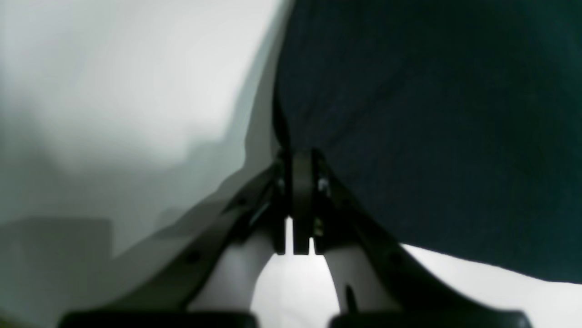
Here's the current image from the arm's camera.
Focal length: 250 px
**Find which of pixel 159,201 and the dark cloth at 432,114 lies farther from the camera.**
dark cloth at 432,114

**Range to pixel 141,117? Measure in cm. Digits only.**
10.9

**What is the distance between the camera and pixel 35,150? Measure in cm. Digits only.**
9.9

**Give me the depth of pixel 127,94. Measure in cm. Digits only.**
10.8

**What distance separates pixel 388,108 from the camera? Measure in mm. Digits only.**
137

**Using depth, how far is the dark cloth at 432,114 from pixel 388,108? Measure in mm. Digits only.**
29

